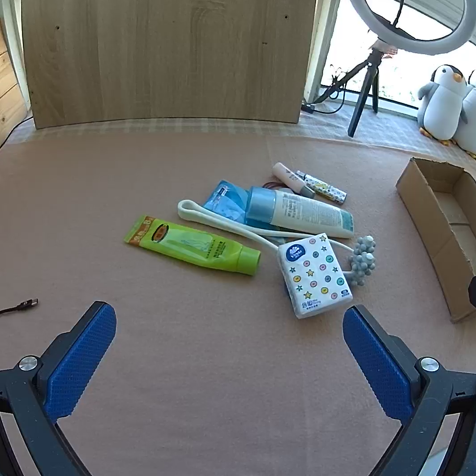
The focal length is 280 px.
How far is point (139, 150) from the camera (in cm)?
41.7
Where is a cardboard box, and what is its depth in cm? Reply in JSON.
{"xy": [464, 235], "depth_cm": 34.8}
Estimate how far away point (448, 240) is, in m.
0.280
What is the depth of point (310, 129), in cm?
49.8
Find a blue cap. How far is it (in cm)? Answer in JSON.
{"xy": [262, 199], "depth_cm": 31.4}
